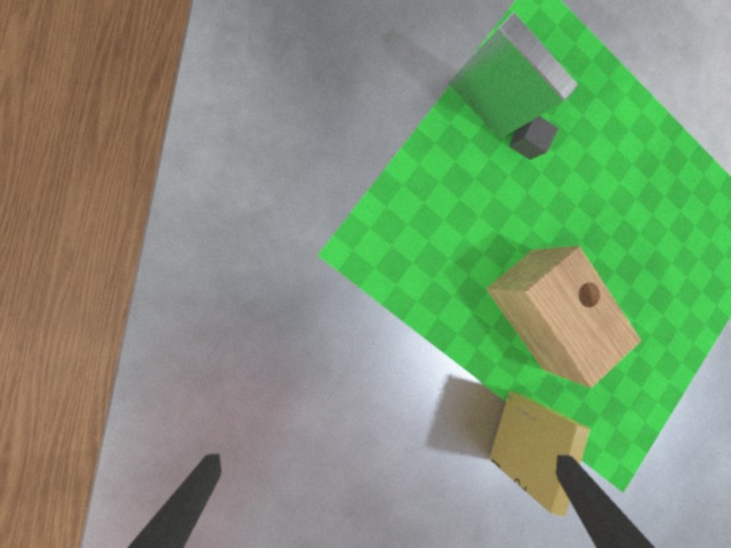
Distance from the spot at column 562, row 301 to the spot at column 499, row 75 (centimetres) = 14.4
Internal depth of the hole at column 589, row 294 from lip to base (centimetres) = 1.0
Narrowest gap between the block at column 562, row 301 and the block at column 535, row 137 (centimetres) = 6.6
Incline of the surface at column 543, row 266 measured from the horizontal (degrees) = 90
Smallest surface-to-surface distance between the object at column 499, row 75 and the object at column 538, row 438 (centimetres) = 18.3
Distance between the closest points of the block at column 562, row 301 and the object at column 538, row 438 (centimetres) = 2.5
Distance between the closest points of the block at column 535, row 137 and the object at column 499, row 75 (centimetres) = 0.5
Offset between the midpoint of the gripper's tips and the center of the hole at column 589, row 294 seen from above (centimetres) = 16.7
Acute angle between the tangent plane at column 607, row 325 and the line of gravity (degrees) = 90
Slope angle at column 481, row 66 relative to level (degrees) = 90
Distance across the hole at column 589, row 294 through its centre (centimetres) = 1.6
